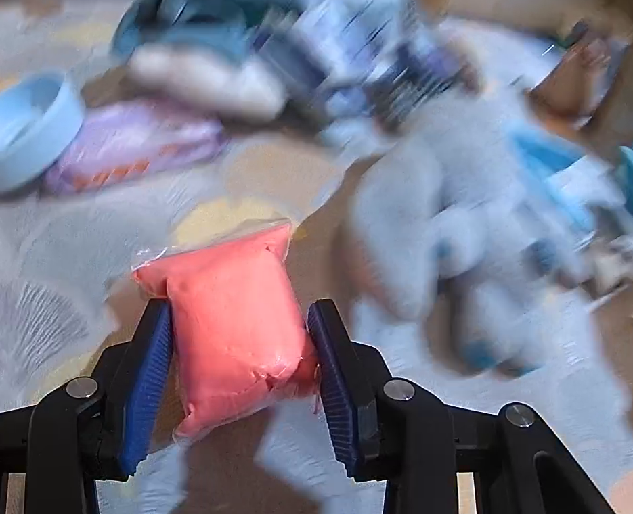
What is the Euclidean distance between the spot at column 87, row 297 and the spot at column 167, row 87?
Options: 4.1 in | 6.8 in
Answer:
4.1 in
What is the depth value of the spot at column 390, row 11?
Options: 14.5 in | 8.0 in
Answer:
8.0 in
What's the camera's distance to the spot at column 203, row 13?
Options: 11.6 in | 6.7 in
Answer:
6.7 in
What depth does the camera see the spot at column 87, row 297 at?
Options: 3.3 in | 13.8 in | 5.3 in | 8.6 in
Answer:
5.3 in
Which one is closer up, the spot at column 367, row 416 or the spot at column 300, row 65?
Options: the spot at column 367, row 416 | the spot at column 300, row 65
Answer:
the spot at column 367, row 416
